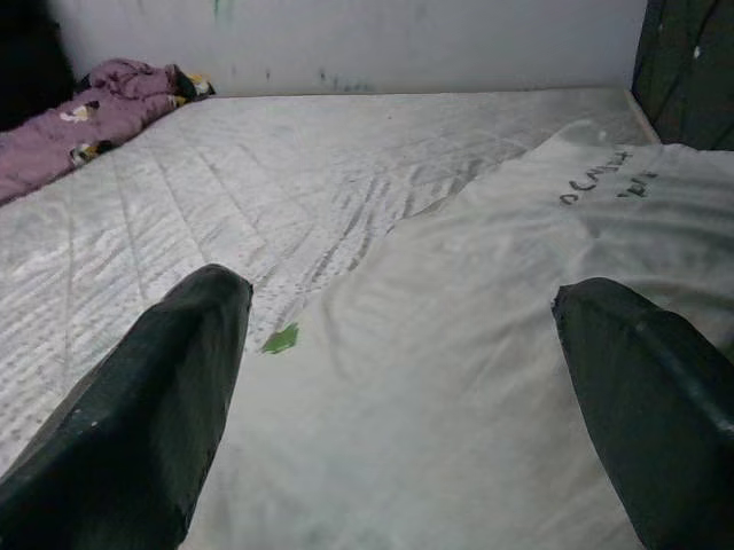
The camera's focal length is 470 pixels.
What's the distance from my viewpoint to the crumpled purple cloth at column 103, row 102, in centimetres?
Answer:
141.9 cm
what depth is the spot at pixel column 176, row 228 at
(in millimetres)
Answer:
805 mm
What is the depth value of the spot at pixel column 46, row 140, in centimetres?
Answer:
122.8 cm
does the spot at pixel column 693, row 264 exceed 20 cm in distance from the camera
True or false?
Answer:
true
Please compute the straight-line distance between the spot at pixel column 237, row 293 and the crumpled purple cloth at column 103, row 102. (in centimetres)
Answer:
162.3 cm
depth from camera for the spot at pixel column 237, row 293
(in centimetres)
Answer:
9.3 cm
